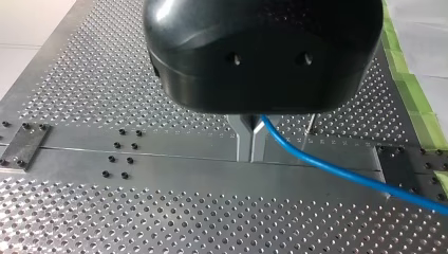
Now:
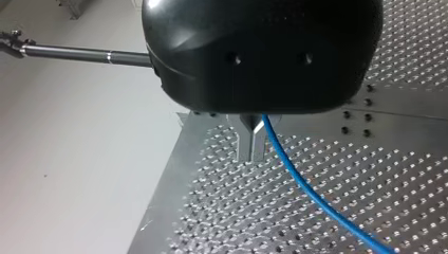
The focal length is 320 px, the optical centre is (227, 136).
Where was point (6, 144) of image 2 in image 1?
out of view
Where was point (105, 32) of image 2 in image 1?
out of view
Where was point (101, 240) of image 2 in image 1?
out of view
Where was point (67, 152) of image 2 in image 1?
out of view
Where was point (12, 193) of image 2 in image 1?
out of view
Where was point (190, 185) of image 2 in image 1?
out of view
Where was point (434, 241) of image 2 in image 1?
out of view
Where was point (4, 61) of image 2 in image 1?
out of view
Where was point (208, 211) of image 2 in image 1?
out of view
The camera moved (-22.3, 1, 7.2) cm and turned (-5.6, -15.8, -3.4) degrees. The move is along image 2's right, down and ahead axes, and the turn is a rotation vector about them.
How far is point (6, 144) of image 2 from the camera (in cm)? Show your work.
In image 1: out of view, so can't triangulate
Depth ≈ 154.1 cm
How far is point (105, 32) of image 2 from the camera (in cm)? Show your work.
In image 1: out of view, so can't triangulate
Depth ≈ 194.0 cm
